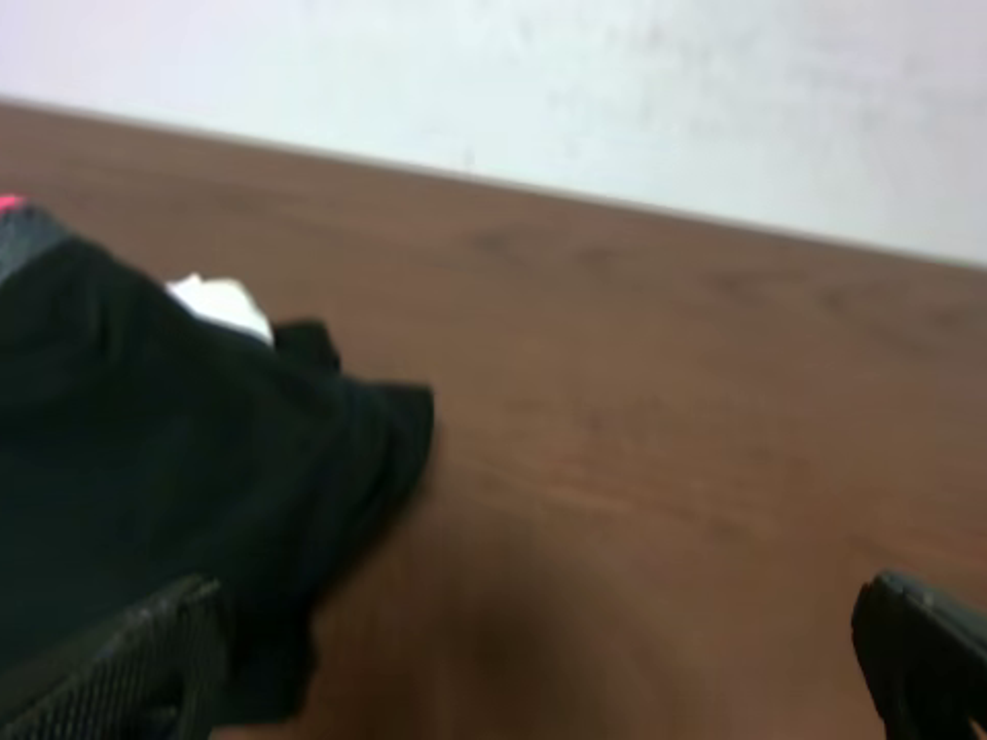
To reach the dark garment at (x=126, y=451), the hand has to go left.
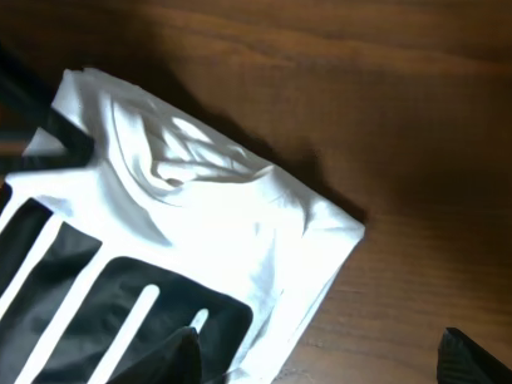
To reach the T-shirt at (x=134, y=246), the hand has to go left.
